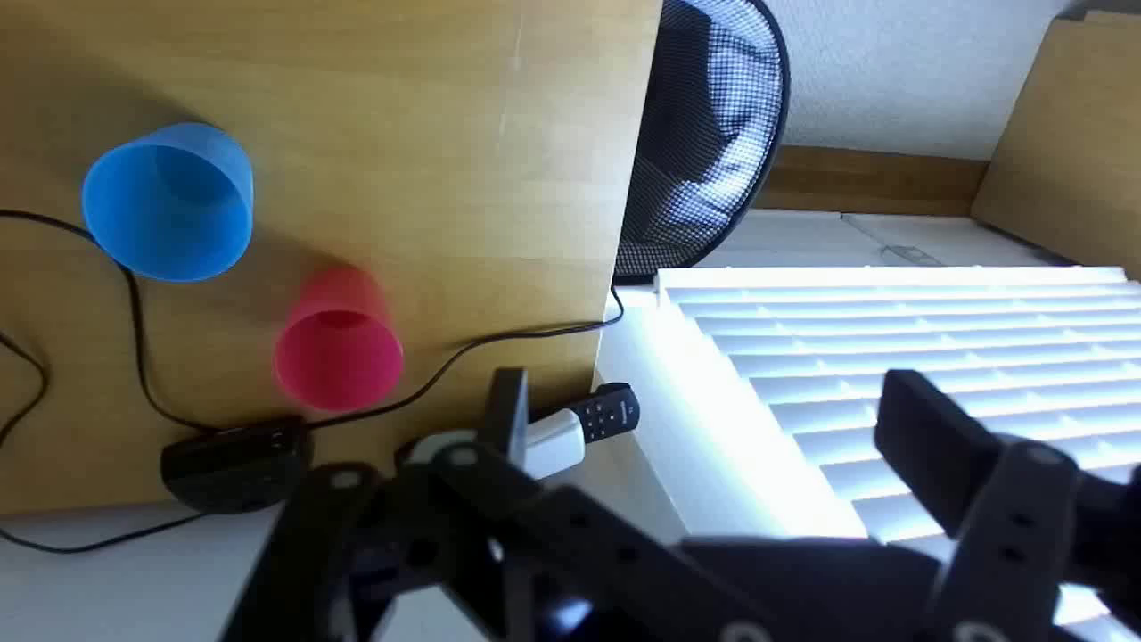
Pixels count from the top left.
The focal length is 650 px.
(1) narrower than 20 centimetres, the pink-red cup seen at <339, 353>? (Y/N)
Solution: Y
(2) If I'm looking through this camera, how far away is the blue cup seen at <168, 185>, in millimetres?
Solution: About 410 millimetres
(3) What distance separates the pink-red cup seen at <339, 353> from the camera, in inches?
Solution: About 18.1 inches
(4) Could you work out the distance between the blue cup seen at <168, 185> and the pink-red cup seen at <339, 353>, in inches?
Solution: About 5.8 inches
